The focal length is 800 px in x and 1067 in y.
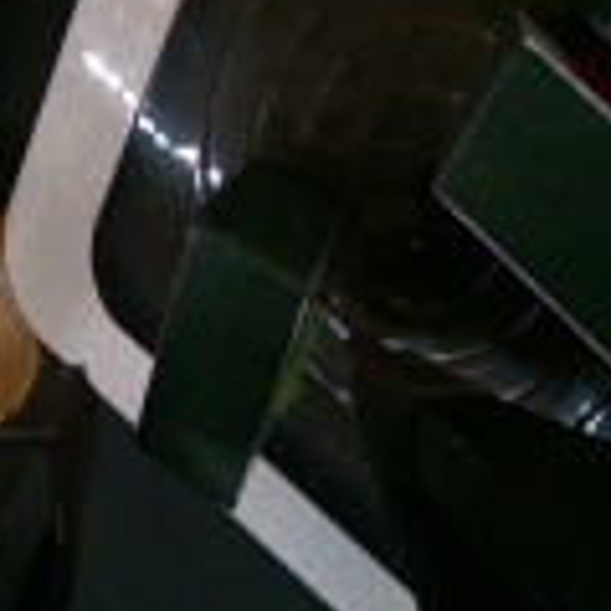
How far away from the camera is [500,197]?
0.404 ft

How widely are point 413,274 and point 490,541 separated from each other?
2.93 inches

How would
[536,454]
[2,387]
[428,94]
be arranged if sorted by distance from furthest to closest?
1. [2,387]
2. [428,94]
3. [536,454]

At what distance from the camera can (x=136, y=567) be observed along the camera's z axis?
23.8 cm

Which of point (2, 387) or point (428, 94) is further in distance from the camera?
point (2, 387)

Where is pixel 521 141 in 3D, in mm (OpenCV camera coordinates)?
(31, -18, 121)

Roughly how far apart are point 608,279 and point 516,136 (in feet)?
0.068

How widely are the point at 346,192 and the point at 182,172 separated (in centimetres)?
3.6

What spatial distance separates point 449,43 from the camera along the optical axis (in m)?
0.157

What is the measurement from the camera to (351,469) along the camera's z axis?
18.2 centimetres

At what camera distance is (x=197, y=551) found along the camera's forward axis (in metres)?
0.232

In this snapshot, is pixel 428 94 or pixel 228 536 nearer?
pixel 428 94

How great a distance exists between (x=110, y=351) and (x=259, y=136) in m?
0.053

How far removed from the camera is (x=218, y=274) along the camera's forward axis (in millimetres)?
135

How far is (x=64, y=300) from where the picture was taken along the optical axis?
0.603 feet

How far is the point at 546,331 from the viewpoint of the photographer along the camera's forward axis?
0.168m

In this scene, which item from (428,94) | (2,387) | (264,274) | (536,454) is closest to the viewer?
(536,454)

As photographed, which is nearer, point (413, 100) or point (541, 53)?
point (541, 53)

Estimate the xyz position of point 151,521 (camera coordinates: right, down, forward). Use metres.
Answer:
(-0.045, 0.048, 0.233)

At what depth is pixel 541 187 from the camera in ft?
0.400

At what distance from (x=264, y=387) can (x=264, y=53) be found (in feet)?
0.183

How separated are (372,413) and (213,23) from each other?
7.0 cm

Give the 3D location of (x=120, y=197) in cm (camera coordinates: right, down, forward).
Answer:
(-4.2, -1.8, 17.7)
